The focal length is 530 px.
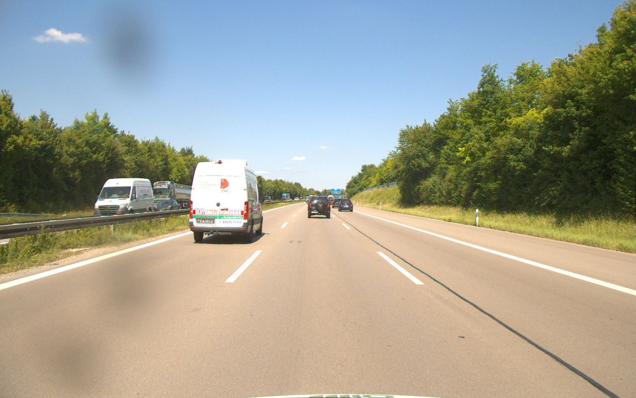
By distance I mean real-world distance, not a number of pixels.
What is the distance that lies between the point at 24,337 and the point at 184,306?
212 cm

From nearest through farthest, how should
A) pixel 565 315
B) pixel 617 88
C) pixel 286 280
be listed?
pixel 565 315
pixel 286 280
pixel 617 88

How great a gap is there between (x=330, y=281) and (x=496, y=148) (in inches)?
1170

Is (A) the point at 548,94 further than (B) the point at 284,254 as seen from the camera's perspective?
Yes

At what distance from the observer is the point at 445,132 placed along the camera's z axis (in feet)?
199

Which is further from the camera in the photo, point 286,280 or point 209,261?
point 209,261

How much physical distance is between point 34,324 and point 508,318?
19.5 feet

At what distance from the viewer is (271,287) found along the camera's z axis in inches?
361

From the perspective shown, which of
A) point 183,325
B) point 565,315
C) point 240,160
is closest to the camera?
point 183,325

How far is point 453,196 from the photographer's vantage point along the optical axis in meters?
51.3

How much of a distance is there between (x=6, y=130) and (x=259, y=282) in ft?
162

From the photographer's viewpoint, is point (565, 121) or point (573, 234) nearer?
point (573, 234)

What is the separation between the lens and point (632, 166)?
910 inches

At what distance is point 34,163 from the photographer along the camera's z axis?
57771 mm

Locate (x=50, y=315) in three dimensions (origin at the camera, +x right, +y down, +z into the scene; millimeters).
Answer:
(-3489, 1458, 6847)

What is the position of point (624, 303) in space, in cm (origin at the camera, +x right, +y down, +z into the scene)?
(456, 156, 811)

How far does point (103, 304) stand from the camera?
7565 millimetres

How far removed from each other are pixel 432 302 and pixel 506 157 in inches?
1306

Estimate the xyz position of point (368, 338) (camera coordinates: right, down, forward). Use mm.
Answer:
(496, 1487, 5848)

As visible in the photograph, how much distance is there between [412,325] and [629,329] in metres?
2.61

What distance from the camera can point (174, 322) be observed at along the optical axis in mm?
6632

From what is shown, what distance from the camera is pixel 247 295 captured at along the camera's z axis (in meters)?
8.37

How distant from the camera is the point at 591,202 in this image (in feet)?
88.8
